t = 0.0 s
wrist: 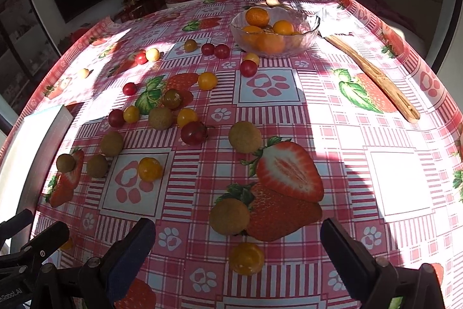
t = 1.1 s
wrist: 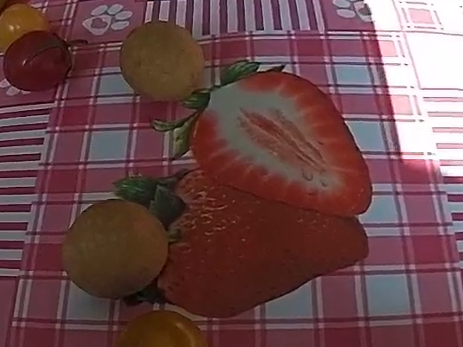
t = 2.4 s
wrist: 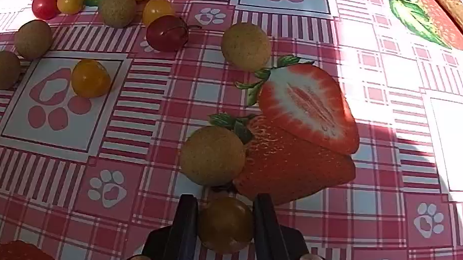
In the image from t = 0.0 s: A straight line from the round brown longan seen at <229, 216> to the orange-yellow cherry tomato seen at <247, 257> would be 29 millimetres long.
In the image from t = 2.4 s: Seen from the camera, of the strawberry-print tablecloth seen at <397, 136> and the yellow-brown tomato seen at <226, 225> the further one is the strawberry-print tablecloth.
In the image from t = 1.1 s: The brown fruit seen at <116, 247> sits 127 millimetres from the camera.
